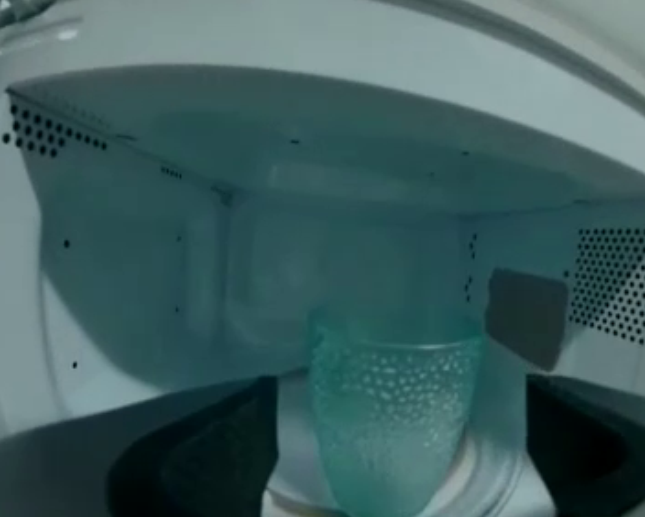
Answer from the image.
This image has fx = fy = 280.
> Please tell me whether the surface at (405, 81) or the surface at (609, 352) is farther from the camera.
The surface at (609, 352)
> Let me know whether the surface at (409, 68) is farther from the camera than 1in. (yes/no)
Yes
> The surface at (552, 125) and the surface at (614, 297): which is further from the camera?
The surface at (614, 297)
